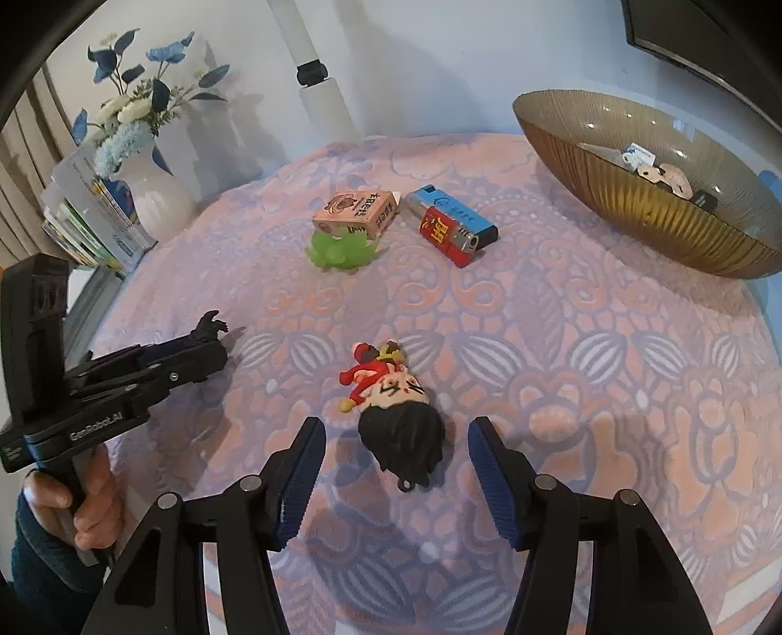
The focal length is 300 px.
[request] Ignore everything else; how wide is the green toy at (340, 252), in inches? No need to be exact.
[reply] About 1 inch
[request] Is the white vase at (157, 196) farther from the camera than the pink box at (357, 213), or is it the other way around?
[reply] The white vase
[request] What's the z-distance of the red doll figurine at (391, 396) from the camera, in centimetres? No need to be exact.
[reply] About 12 centimetres
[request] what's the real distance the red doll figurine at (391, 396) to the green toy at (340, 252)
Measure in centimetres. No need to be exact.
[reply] About 12 centimetres
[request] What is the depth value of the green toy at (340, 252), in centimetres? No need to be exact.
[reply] About 19 centimetres
